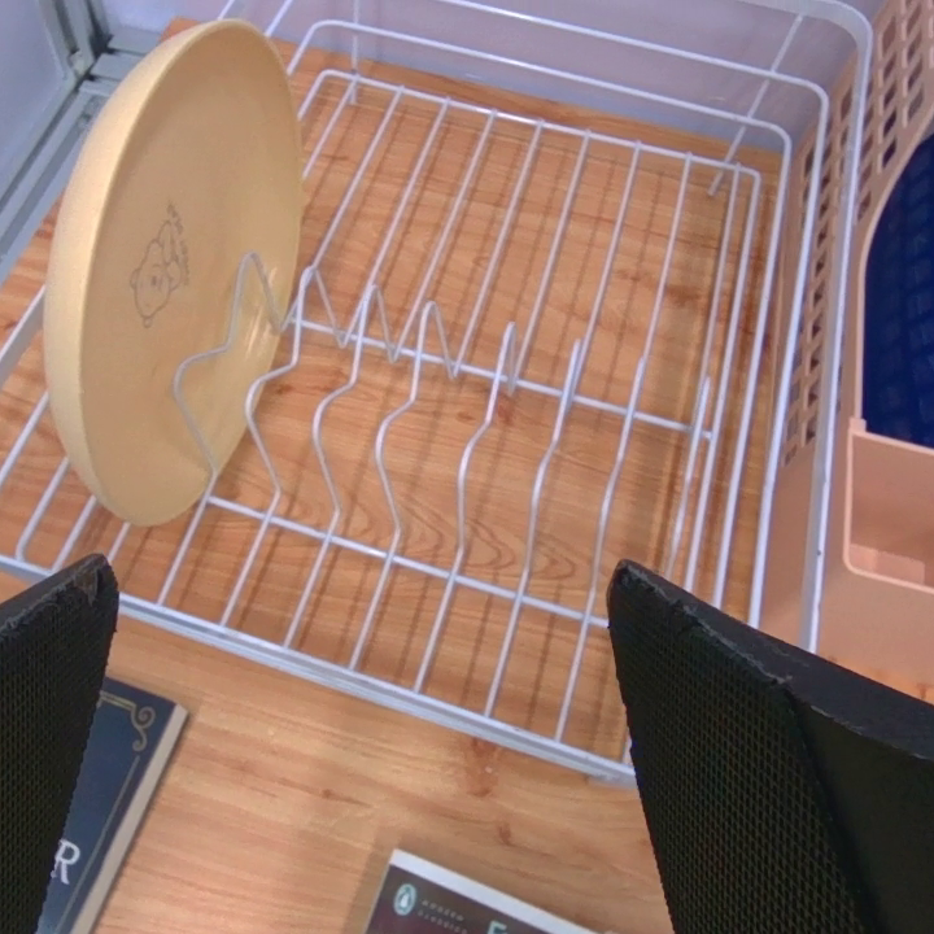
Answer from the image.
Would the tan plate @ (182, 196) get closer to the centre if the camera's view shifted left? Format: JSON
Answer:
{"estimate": "yes"}
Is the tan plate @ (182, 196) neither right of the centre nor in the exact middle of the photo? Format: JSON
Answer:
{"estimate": "yes"}
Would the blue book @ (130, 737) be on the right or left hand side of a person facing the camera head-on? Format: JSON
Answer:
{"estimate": "right"}
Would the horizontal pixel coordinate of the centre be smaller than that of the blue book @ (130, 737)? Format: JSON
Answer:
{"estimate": "no"}
